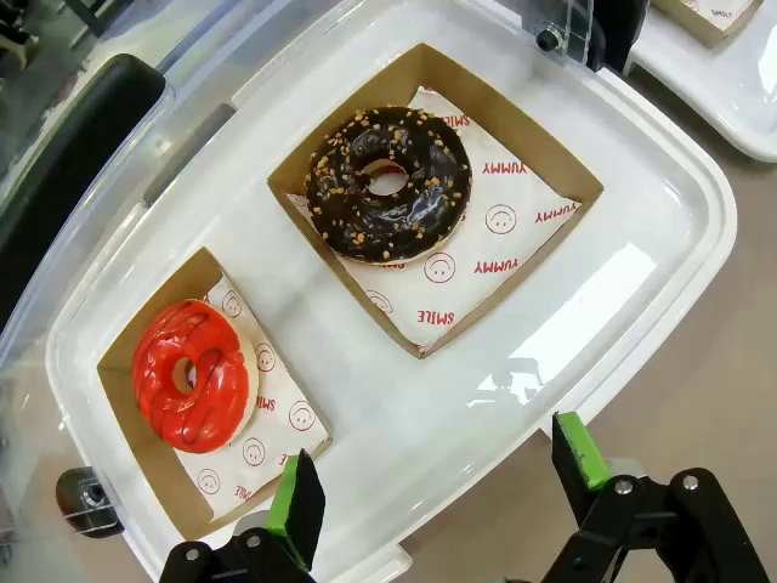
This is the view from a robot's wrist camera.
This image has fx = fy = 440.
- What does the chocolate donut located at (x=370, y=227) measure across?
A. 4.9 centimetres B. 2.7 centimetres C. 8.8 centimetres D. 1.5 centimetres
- C.
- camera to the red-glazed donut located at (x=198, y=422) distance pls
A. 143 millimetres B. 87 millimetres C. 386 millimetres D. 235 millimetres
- D.
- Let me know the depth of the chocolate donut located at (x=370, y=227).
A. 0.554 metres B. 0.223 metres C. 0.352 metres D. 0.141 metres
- B.
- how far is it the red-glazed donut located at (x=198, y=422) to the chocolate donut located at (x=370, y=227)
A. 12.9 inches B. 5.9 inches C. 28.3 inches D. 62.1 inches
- B.
